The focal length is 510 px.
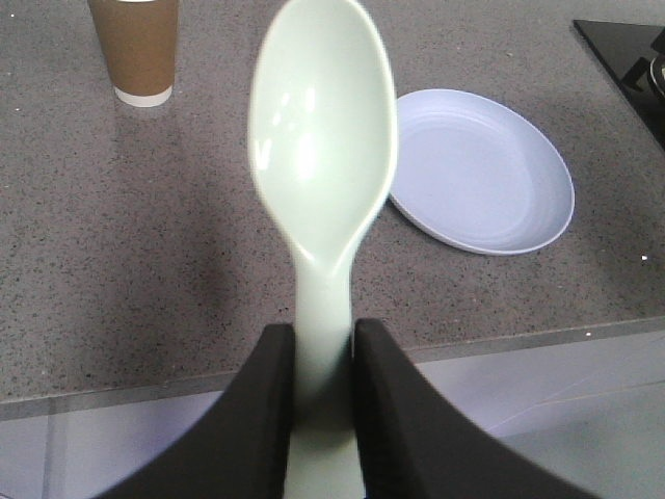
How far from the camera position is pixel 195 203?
0.480 metres

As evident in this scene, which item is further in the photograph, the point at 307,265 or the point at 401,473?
the point at 307,265

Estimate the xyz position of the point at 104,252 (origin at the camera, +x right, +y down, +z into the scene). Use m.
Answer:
(-0.184, 0.021, 0.435)

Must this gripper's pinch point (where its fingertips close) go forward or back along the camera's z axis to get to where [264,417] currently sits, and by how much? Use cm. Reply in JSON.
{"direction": "back", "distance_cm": 4.2}

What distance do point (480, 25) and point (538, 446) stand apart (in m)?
1.050

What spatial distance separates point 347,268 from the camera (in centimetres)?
12.1

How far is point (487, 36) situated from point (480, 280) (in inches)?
16.42

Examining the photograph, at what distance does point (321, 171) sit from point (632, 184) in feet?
2.000

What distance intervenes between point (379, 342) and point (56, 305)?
37.1 centimetres

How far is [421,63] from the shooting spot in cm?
67.4

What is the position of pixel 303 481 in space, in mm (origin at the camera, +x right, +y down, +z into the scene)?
(-4, 52, 105)

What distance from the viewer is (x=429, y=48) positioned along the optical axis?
69.7 centimetres

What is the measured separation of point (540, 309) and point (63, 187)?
0.452 metres

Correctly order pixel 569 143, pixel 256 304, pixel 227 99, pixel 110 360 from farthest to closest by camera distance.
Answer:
1. pixel 569 143
2. pixel 227 99
3. pixel 256 304
4. pixel 110 360

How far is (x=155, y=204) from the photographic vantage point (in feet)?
1.545

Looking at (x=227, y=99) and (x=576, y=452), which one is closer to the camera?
(x=227, y=99)

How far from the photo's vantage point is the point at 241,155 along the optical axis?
0.523m

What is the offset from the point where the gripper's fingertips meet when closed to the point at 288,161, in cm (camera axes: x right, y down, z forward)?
(-0.9, -4.7, 1.2)

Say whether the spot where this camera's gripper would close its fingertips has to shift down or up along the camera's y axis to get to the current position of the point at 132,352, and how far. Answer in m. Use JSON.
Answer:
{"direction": "down", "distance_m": 0.066}

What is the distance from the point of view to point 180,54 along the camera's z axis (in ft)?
1.945

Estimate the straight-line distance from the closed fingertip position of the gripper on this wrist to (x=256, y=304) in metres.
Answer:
0.320

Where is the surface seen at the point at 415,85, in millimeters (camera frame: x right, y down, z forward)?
(116, -177, 645)

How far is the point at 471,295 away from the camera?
1.576 ft

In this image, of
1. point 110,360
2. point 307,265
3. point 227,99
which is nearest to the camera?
point 307,265

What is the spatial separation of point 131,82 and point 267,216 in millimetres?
189

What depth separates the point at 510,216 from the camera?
538 mm

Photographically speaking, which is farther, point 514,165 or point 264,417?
point 514,165
